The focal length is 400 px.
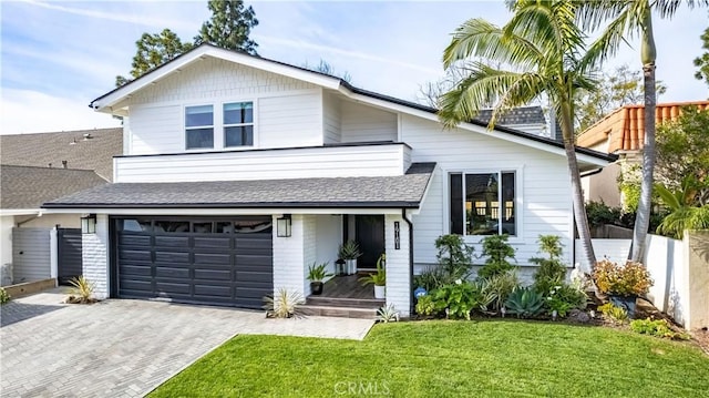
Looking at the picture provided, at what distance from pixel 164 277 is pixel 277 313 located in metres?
3.72

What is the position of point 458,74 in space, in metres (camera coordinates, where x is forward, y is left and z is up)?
(21.02, -5.48, 6.56)

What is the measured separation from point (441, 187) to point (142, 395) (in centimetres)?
818

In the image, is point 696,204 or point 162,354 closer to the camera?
point 162,354

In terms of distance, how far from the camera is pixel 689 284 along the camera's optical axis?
7578mm

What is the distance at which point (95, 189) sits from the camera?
11922mm

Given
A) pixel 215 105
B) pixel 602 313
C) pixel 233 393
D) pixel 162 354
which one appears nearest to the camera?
pixel 233 393

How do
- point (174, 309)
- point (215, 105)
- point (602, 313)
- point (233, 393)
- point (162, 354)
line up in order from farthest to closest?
point (215, 105)
point (174, 309)
point (602, 313)
point (162, 354)
point (233, 393)

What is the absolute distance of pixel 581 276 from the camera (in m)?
9.34

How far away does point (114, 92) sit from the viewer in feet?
41.0

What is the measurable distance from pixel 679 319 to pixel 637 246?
1763 millimetres

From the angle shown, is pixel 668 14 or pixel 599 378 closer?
pixel 599 378

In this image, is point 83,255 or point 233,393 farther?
point 83,255

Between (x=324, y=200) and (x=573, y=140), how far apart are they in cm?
581

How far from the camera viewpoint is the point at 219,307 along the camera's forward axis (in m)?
10.1

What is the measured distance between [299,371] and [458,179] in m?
6.86

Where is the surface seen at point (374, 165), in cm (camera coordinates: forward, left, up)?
(1041, -54, 87)

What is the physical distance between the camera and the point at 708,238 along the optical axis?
7.45m

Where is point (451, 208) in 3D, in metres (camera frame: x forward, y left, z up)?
(10.99, -2.68, -0.28)

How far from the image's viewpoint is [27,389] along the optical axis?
597 cm

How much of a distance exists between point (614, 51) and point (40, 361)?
1297 centimetres

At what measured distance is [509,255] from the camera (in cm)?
968

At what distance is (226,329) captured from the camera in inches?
330
